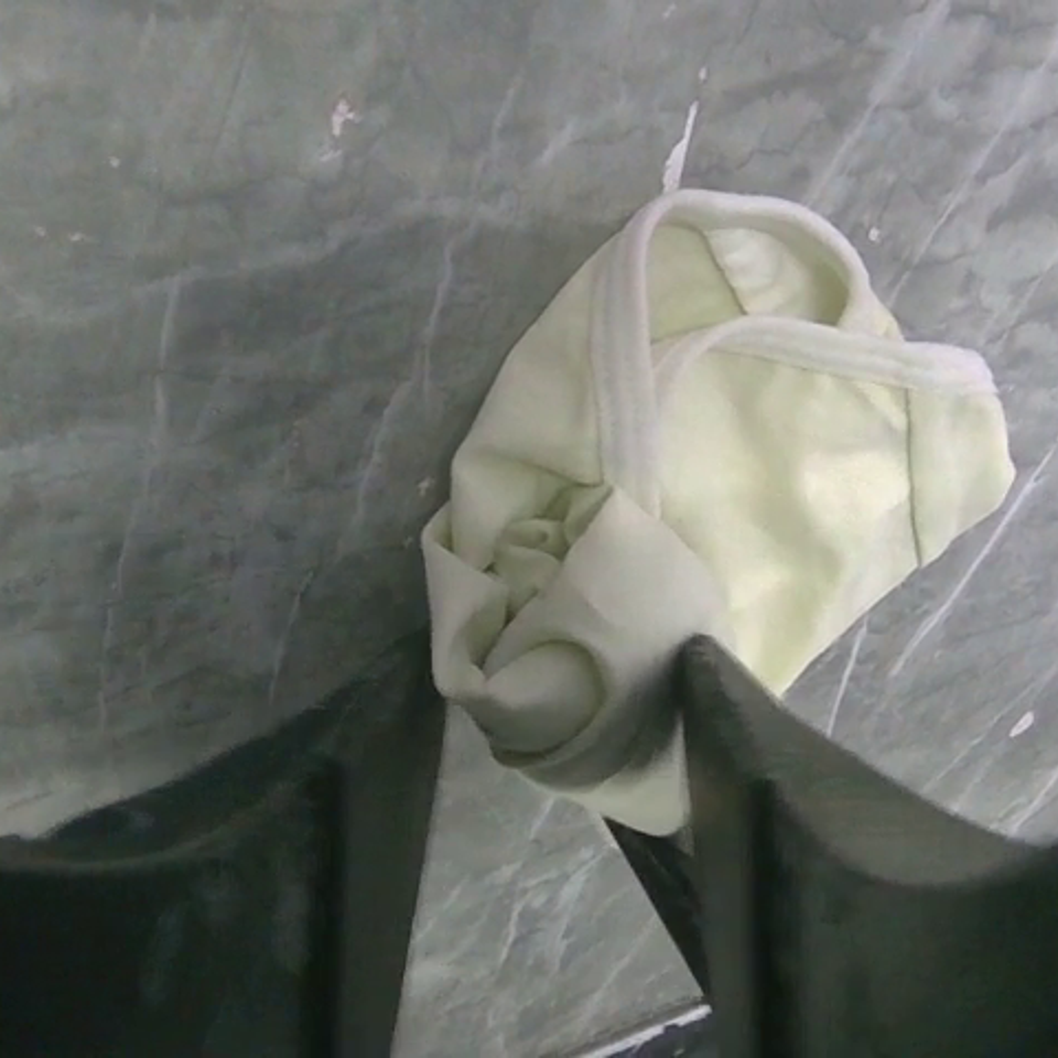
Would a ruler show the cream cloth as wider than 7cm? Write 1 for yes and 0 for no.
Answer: 1
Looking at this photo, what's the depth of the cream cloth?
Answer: 15.6cm
